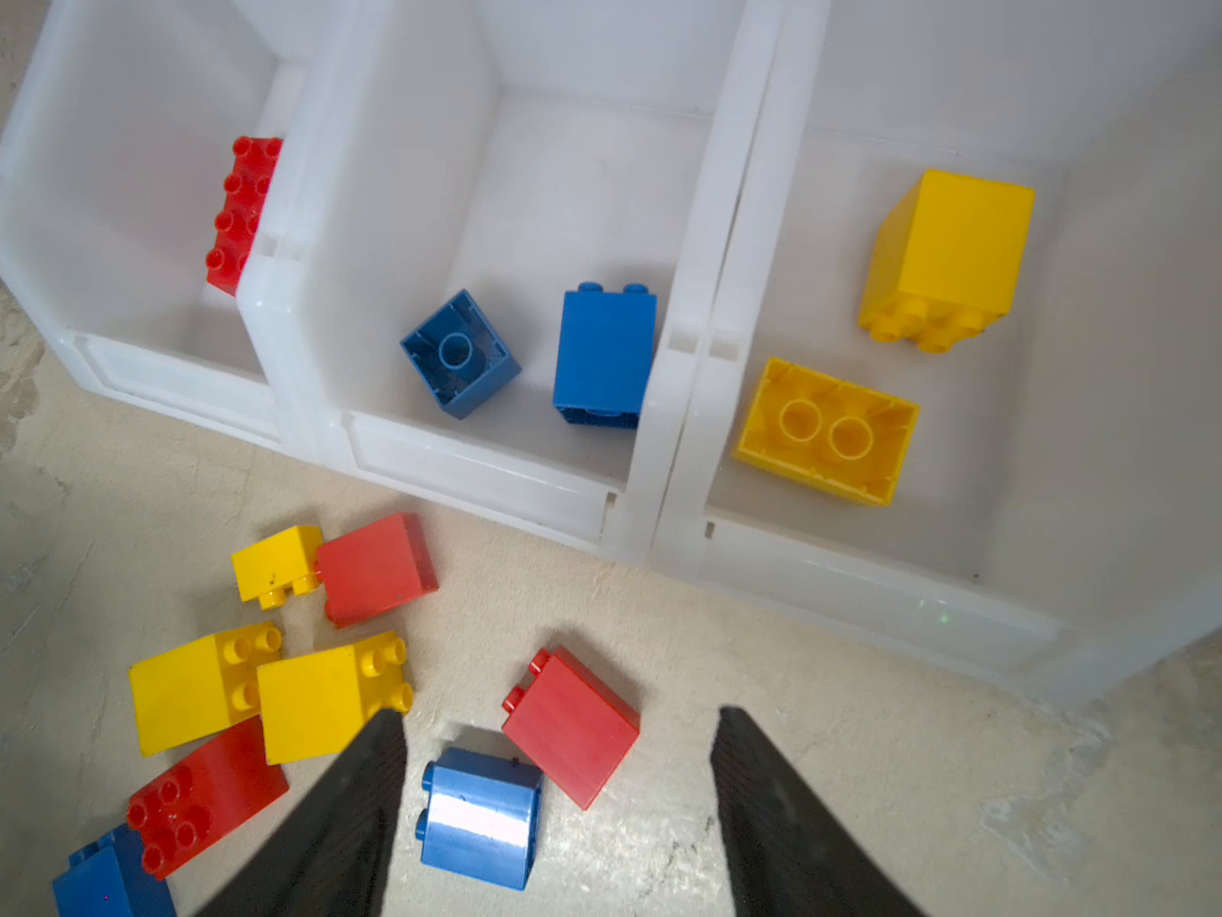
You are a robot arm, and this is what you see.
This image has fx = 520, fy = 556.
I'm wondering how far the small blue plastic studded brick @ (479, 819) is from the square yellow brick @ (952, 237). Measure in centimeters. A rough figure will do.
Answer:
Roughly 24 cm
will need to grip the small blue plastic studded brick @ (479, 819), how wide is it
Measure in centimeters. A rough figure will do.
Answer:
Roughly 4 cm
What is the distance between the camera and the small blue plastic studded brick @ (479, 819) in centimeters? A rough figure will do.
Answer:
Roughly 18 cm
